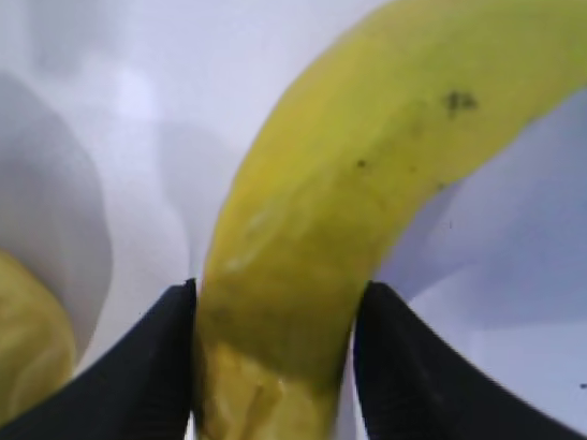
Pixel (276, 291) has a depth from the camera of 0.09 meters.
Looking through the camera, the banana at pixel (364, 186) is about 0.09 meters away.
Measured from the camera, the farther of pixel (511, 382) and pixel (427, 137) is pixel (511, 382).
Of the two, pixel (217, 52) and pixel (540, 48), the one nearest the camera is pixel (540, 48).
